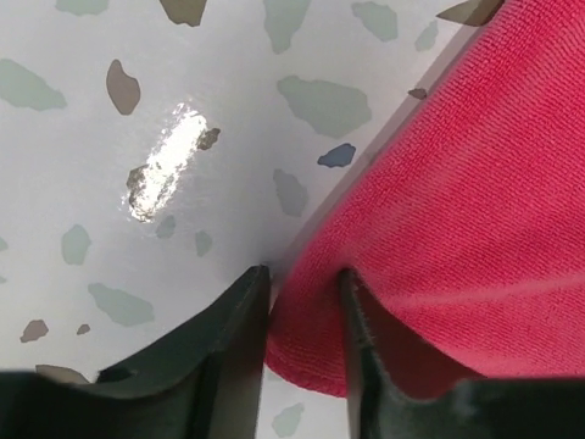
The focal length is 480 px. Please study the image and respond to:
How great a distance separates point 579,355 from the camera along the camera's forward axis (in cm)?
15.4

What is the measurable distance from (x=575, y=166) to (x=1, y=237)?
0.560 feet

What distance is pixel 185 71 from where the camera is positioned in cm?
12.8

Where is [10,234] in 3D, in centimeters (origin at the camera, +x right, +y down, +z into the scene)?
(-8.4, 0.4, 14.9)

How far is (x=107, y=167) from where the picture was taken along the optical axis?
0.140 metres

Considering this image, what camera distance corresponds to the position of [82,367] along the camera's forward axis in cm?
16.9

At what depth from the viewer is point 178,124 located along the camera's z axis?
13.4 cm

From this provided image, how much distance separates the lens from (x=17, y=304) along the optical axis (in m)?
0.159

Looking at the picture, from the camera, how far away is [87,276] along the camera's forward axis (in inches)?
6.08

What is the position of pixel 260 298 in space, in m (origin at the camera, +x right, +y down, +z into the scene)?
(-0.008, 0.020, 0.123)

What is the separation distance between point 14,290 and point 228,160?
8.2 centimetres

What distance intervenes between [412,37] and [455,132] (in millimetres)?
28

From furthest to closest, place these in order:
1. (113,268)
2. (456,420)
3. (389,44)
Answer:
(113,268) → (389,44) → (456,420)

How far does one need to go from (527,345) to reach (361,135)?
8.9 cm

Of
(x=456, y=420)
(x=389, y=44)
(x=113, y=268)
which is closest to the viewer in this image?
(x=456, y=420)

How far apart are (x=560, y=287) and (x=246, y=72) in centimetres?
11.5

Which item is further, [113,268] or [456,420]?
[113,268]

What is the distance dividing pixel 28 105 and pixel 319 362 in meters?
0.112

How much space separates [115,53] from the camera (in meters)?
0.127

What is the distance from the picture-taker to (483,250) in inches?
5.46

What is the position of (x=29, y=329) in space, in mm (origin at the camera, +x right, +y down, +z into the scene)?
(-86, 36, 163)

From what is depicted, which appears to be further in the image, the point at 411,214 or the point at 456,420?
the point at 411,214

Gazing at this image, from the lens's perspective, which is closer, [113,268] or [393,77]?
[393,77]
